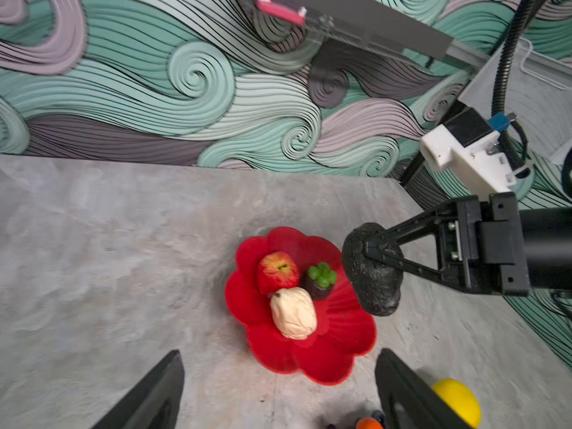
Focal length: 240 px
**Question:** Which of the two, point (61,213) or the avocado @ (376,293), is further from the camera?
**Answer:** Point (61,213)

**Question:** Please report the distance between the lens and point (492,173).
**Answer:** Approximately 20.4 centimeters

**Question:** Taking depth into account, what's the distance between point (371,29) and the avocado @ (376,293)?
**Answer:** Approximately 41.3 centimeters

**Question:** Point (371,29) — depth?
**Answer:** Approximately 41.6 centimeters

**Question:** How far away from the viewer does point (203,96) sit?
**Answer:** Approximately 53.8 centimeters

**Question:** What's the depth of point (409,221) in this frame?
**Answer:** Approximately 20.8 centimeters

**Question:** How far is point (38,59) from me, looking through this camera?
**Answer:** Approximately 40.8 centimeters

**Question:** Distance, point (409,221) to point (61,213)?
**Answer:** Approximately 52.9 centimeters

